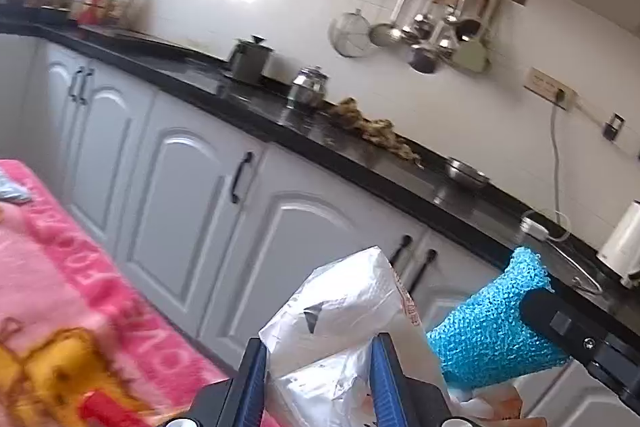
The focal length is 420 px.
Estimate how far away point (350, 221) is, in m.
0.852
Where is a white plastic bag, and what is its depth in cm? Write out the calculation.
Position in the image: (319, 337)
Edge pixels: (279, 421), (414, 307)
Span in the image = √((414 - 279)² + (421 - 307)²) = 177 px
Real span ≈ 5.3 cm
Depth = focal length · real span / span in the image = 420 · 5.3 / 177 = 12.6 cm
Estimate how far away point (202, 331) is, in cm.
112.1
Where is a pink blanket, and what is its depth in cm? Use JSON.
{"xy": [1, 297], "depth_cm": 36.0}
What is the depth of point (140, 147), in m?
1.087
